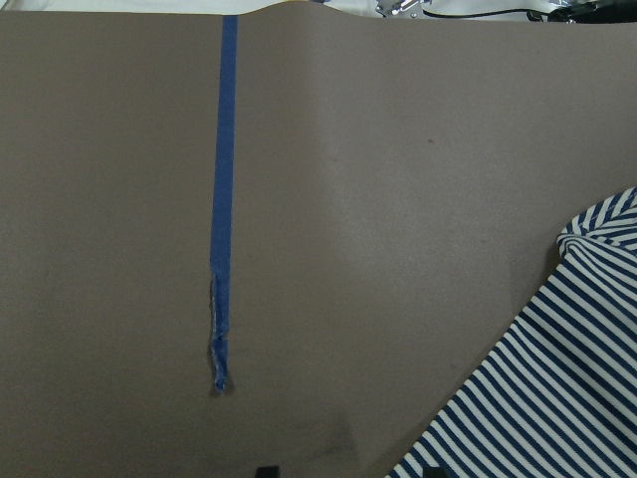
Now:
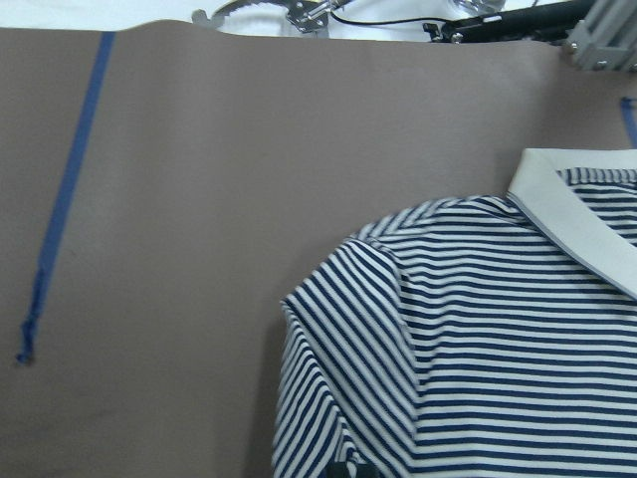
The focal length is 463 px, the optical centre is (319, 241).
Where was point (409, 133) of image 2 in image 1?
[580, 114]
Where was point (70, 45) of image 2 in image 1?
[191, 30]
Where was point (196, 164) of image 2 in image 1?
[362, 153]
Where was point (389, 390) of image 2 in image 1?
out of view
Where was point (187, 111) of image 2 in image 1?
[337, 96]
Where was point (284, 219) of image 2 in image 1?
[475, 210]
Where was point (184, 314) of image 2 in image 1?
[394, 322]
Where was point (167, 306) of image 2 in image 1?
[373, 313]
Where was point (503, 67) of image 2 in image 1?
out of view
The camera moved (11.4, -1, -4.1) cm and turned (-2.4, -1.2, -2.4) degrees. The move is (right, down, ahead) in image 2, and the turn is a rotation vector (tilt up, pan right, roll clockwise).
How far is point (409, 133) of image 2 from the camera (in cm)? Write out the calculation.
Same point in image 1: (580, 114)
Lens distortion: small
With the camera's turn undone = (580, 114) rotated by (2.4, 1.2, 2.4) degrees = (602, 103)
Parallax in x = 602 - 409 = 193 px
Pixels from centre = 602 - 319 = 283 px
Depth = (focal length * move right - pixels from centre * move ahead) / parallax = (463 * 11.4 - 283 * (-4.1)) / 193 = (5278.2 - (-1160.3)) / 193 = 6438.5 / 193 = 33.4 cm
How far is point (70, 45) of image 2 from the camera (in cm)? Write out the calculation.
Same point in image 1: (191, 30)
Lens distortion: small
With the camera's turn undone = (191, 30) rotated by (2.4, 1.2, 2.4) degrees = (208, 2)
Parallax in x = 208 - 70 = 138 px
Pixels from centre = 208 - 319 = -111 px
Depth = (focal length * move right - pixels from centre * move ahead) / parallax = (463 * 11.4 - (-111) * (-4.1)) / 138 = (5278.2 - 455.1) / 138 = 4823.1 / 138 = 35.0 cm
